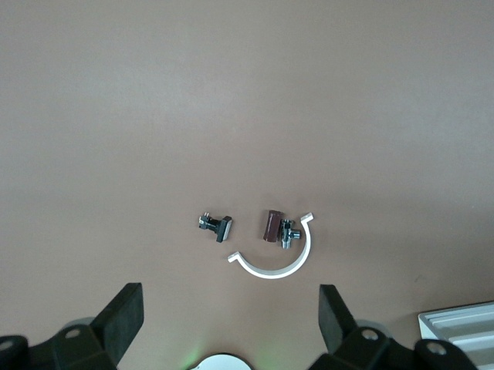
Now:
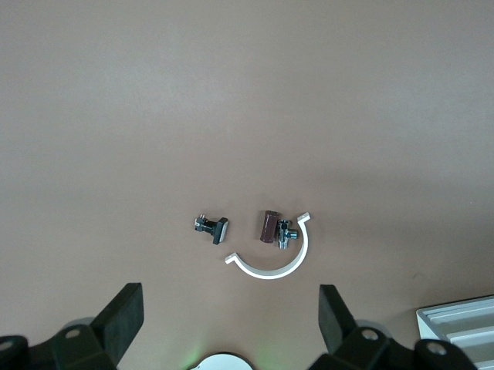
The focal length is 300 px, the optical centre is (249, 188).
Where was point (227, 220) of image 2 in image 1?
[231, 219]
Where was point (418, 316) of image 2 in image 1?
[420, 320]
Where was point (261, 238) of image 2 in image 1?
[264, 237]
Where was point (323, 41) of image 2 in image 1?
[328, 45]
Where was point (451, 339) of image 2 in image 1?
[454, 342]
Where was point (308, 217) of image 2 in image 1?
[311, 217]
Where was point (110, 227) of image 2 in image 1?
[115, 222]
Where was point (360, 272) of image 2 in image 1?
[362, 274]
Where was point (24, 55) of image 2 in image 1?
[40, 54]
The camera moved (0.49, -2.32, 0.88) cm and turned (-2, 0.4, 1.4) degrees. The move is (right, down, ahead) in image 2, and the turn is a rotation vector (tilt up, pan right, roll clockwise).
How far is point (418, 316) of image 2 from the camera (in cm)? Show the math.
Same point in image 1: (420, 320)
Lens distortion: small
Without the rotation = (420, 320) rotated by (2, -0.4, -1.4) degrees = (418, 303)
Shift in y = 303 - 316 = -13 px
Pixels from centre = 303 - 188 = 115 px
Depth = (focal length × move down - pixels from centre × move ahead) / shift = (300 × (-2.32) - 115 × 0.88) / (-13) = (-696 - 101.2) / (-13) = -797.2 / (-13) = 61.3 cm
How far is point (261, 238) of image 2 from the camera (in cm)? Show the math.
Same point in image 1: (264, 237)
Lens distortion: small
Without the rotation = (264, 237) rotated by (2, -0.4, -1.4) degrees = (263, 226)
Shift in y = 226 - 238 = -12 px
Pixels from centre = 226 - 188 = 38 px
Depth = (focal length × move down - pixels from centre × move ahead) / shift = (300 × (-2.32) - 38 × 0.88) / (-12) = (-696 - 33.44) / (-12) = -729.44 / (-12) = 60.8 cm
